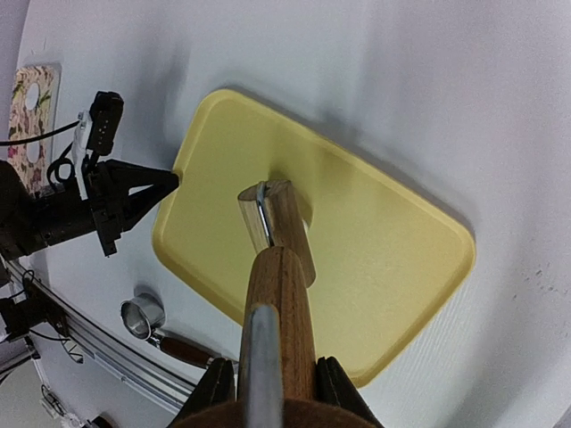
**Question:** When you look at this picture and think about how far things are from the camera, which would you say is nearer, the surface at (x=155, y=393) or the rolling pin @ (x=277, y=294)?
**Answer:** The rolling pin @ (x=277, y=294) is nearer the lens.

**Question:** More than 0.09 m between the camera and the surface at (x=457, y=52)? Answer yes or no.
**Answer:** yes

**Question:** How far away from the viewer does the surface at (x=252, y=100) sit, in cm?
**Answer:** 28.3 cm.

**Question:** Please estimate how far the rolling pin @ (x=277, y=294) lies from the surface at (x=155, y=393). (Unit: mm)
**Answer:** ~479 mm

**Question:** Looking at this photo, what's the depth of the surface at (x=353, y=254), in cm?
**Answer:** Its depth is about 28.0 cm.

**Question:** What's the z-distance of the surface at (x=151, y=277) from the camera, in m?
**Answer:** 0.389 m from the camera.

